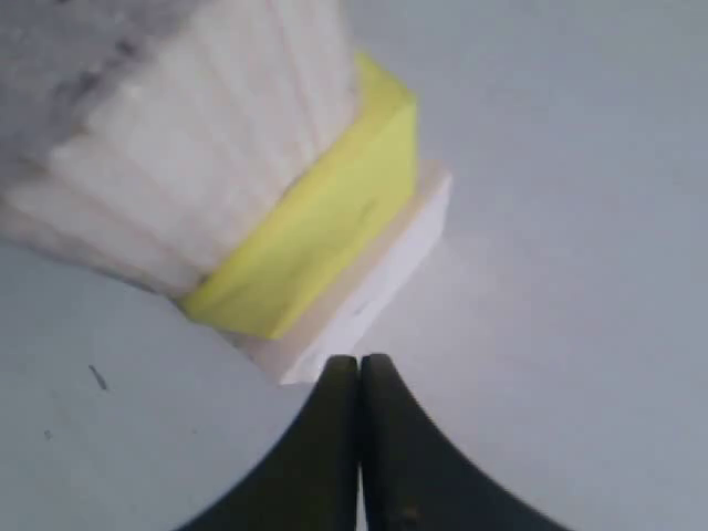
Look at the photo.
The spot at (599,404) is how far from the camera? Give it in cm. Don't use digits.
Twenty-two centimetres
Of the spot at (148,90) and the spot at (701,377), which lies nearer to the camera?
The spot at (148,90)
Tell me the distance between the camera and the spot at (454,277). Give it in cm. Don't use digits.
Twenty-four centimetres
